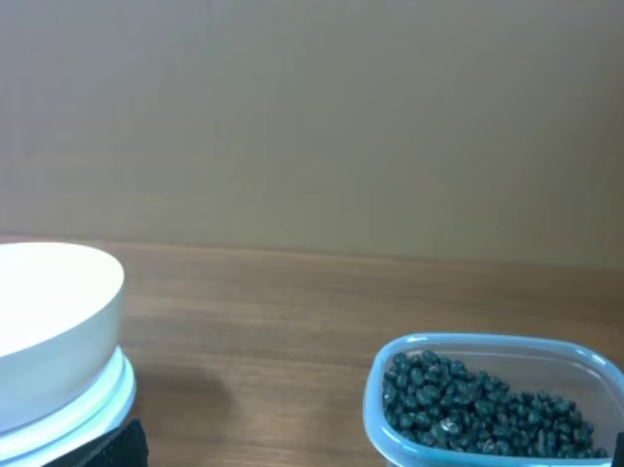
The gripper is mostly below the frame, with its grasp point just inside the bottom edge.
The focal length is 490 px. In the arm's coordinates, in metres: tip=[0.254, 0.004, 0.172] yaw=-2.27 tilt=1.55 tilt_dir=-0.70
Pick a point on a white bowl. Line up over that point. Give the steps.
White bowl: pixel (12, 304)
Spot straight below the gripper: below the picture
Error right in the picture ≈ -0.277 m
Error up in the picture ≈ 0.249 m
Picture right, in the arm's axes = (cos(yaw), sin(yaw)) = (cos(-2.27), sin(-2.27)) = (-0.644, -0.765)
Picture up, in the arm's axes = (-sin(yaw), cos(yaw)) = (0.765, -0.644)
Move = error right × picture right + error up × picture up = -0.277 × (-0.644, -0.765) + 0.249 × (0.765, -0.644) = (0.369, 0.052) m
Goal = tip + move = (0.254, 0.004) + (0.369, 0.052) = (0.623, 0.056) m
Distance to move = √(0.369² + 0.052²) = 0.373 m
Already lined up (within 0.02 m)? 0.373 ≥ 0.02, so no
